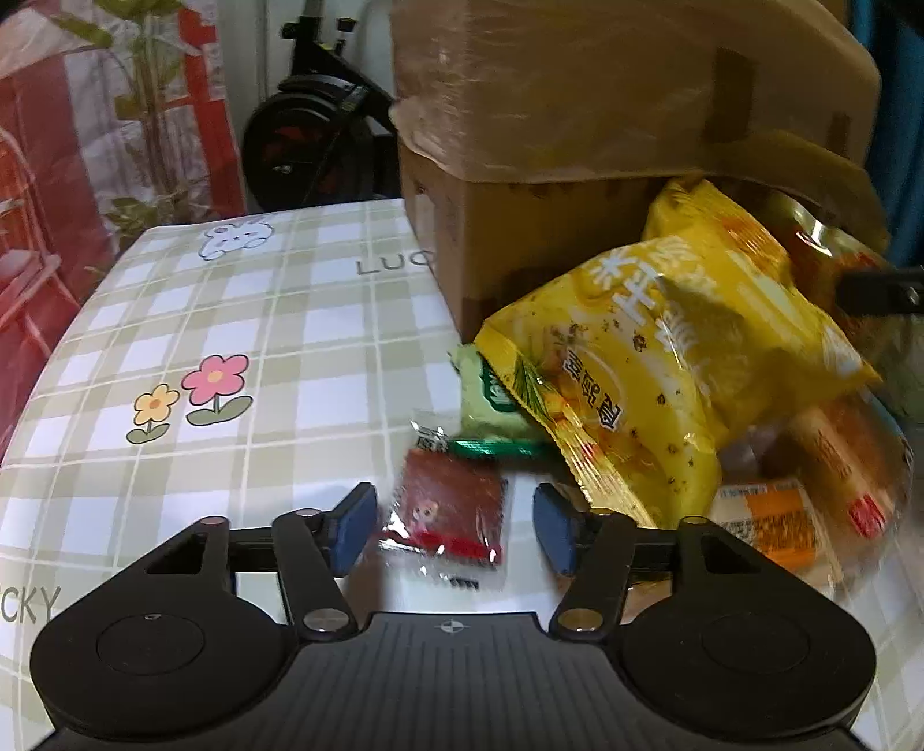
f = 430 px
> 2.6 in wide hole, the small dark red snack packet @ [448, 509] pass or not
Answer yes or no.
yes
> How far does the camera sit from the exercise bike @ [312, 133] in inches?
39.1
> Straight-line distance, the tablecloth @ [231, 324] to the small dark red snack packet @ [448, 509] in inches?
7.7
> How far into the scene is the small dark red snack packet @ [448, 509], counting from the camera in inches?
6.3
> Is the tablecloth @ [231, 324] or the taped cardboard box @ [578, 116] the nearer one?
taped cardboard box
